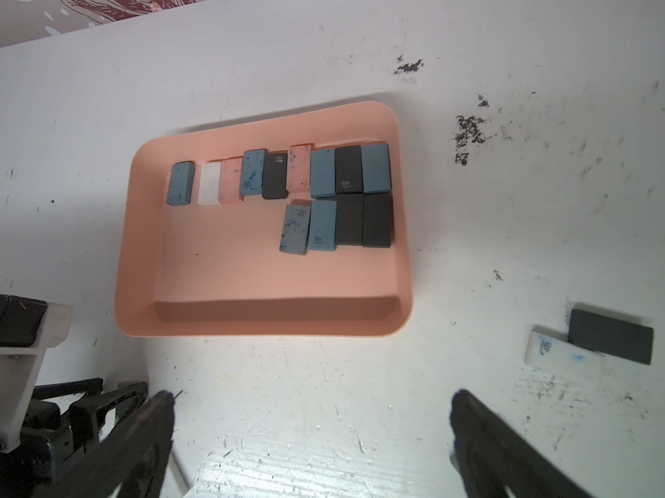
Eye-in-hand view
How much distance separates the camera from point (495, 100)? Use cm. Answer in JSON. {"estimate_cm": 27.3}
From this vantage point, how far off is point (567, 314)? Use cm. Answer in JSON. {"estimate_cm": 23.3}
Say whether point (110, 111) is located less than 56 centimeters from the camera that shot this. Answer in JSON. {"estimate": true}
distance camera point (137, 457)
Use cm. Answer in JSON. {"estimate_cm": 7.3}
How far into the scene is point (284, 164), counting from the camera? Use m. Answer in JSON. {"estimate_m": 0.282}
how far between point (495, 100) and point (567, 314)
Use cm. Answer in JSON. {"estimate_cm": 18.5}
